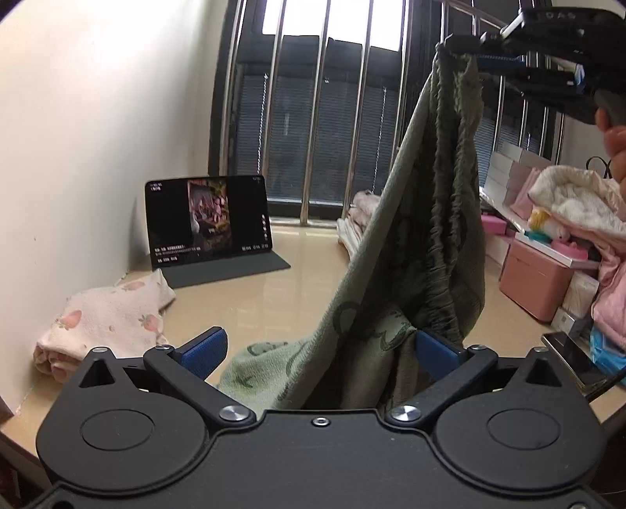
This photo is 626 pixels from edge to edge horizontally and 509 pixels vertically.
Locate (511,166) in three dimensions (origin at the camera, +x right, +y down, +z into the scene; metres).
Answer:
(0.569, -0.279, 0.710)

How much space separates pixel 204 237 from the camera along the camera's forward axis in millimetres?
612

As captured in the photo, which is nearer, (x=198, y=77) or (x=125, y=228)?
(x=125, y=228)

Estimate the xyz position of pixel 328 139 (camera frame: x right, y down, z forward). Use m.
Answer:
(0.025, -0.374, 0.862)

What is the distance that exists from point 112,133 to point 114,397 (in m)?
0.567

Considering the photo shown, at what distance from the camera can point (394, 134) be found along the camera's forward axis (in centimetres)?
85.7

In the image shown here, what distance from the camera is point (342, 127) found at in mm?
846

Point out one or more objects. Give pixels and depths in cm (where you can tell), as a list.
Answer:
- folded pink strawberry-print cloth (102, 320): 31.2 cm
- tablet (207, 219): 61.4 cm
- phone (575, 360)
- barred window (321, 117)
- green patterned garment (423, 243)

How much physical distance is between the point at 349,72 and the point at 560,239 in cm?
76.0

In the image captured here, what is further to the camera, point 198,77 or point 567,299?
point 198,77

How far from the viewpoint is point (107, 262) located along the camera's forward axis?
46.6 centimetres

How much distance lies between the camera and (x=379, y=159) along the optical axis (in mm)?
904

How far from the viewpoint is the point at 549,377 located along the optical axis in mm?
65

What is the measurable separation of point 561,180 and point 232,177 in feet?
2.734

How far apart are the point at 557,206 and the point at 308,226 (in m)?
0.717

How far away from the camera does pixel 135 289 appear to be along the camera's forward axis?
0.398 meters

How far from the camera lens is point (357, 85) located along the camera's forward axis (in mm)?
788

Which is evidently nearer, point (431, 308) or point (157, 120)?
point (431, 308)
